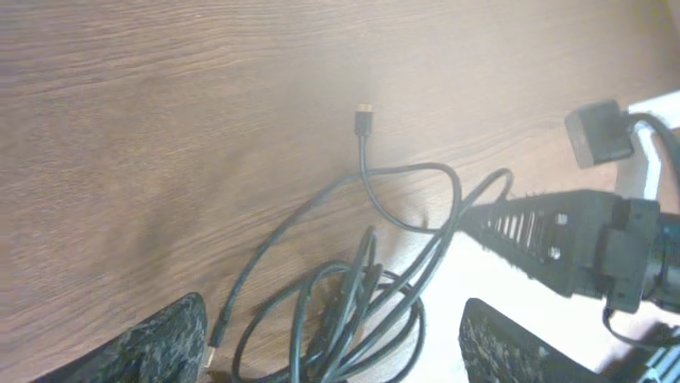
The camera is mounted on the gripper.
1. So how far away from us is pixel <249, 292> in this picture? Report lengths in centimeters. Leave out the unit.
28.4
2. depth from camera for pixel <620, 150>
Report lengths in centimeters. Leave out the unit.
22.0
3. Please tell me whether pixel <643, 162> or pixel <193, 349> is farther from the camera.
pixel <643, 162>
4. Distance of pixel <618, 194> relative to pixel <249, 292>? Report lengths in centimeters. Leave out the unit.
27.9
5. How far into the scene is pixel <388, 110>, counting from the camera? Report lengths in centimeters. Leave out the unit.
36.4
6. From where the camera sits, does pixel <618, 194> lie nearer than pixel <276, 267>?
yes
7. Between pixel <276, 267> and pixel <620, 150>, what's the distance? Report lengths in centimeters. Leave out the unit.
26.4
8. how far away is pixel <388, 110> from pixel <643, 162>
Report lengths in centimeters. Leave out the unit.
21.5
